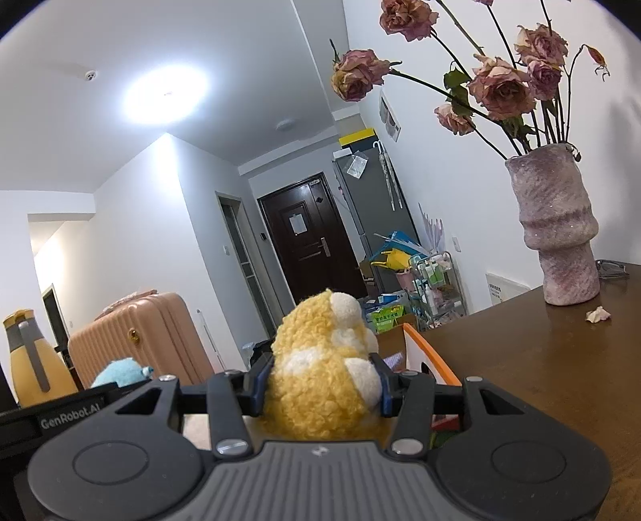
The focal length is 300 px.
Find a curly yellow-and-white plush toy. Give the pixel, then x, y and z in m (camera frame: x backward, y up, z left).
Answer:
[321, 380], at (-0.103, -0.033, 0.000)

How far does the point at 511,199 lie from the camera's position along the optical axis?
81.1 centimetres

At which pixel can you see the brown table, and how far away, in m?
(541, 361), 0.265 m

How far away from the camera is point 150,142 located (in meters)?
2.518

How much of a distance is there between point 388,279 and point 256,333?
155.7 centimetres

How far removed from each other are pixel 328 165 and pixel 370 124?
5.424ft

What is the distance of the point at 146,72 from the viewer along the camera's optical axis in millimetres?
1503

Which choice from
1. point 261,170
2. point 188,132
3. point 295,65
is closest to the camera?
point 295,65

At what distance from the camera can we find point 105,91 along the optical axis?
1440mm

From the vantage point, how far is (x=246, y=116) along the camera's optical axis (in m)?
2.915

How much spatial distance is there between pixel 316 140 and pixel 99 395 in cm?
460.2

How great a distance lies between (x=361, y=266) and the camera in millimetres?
4250

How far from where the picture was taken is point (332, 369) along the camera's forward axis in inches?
4.16

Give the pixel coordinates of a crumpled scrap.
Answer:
(597, 313)

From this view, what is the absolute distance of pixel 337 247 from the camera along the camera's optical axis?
4.615 m

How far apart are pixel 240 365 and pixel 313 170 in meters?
3.131

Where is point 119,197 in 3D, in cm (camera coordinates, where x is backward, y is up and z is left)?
(-268.0, 102.5, 226.6)

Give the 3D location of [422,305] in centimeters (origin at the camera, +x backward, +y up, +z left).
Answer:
(-212.4, -11.9, -74.9)

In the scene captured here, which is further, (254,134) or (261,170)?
(261,170)
